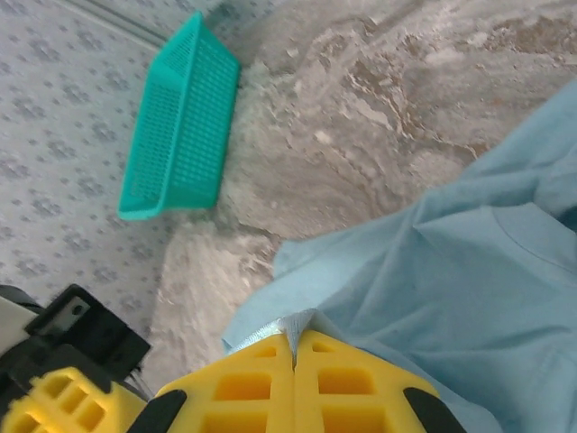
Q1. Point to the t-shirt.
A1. [433, 271]

